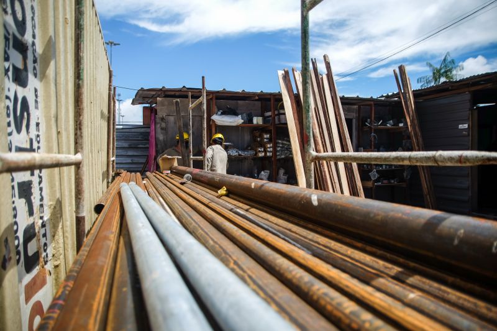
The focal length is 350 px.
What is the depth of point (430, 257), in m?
1.543
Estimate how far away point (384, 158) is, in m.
1.915
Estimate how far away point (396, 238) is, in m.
1.600
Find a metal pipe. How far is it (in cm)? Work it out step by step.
Pixel: (289, 273)
Endpoints: (157, 176), (388, 329)
Span in the image = sqrt((388 - 157)^2 + (329 - 176)^2) = 277 px
Real span ≈ 113.7 cm
Distance = focal length * real span / span in the image = 350 * 113.7 / 277 = 143.7 cm
